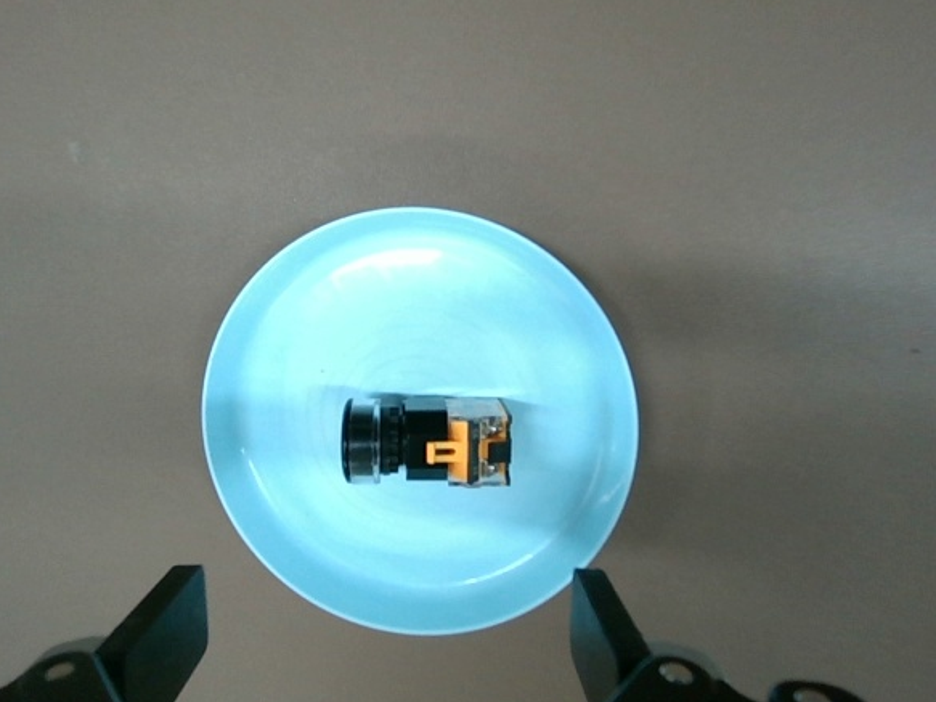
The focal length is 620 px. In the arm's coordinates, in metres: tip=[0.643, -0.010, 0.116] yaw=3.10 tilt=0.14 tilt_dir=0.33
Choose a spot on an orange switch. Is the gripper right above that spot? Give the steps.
Orange switch: at (426, 440)
Going straight down, the gripper lands at: (430, 490)
Gap right in the image ≈ 0.000 m
Gap up in the image ≈ 0.022 m
Image right, in the arm's axes = (cos(yaw), sin(yaw)) = (cos(3.10), sin(3.10)) = (-0.999, 0.042)
Image up, in the arm's axes = (-sin(yaw), cos(yaw)) = (-0.042, -0.999)
Move = gap right · image right + gap up · image up = 0.000 · (-0.999, 0.042) + 0.022 · (-0.042, -0.999) = (-0.001, -0.022) m
New position = tip + move = (0.643, -0.010) + (-0.001, -0.022) = (0.642, -0.032) m
Length of the move = √((-0.001)² + (-0.022)²) = 0.022 m
Lined up (within 0.02 m)? 0.022 ≥ 0.02, so no
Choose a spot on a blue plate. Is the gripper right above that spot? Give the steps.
Blue plate: at (294, 330)
Going straight down, the gripper lands at: (430, 490)
Gap right in the image ≈ -0.062 m
Gap up in the image ≈ 0.063 m
Image right, in the arm's axes = (cos(yaw), sin(yaw)) = (cos(3.10), sin(3.10)) = (-0.999, 0.042)
Image up, in the arm's axes = (-sin(yaw), cos(yaw)) = (-0.042, -0.999)
Move = gap right · image right + gap up · image up = -0.062 · (-0.999, 0.042) + 0.063 · (-0.042, -0.999) = (0.059, -0.066) m
New position = tip + move = (0.643, -0.010) + (0.059, -0.066) = (0.702, -0.076) m
Length of the move = √(0.059² + (-0.066)²) = 0.089 m
Lined up (within 0.02 m)? 0.089 ≥ 0.02, so no
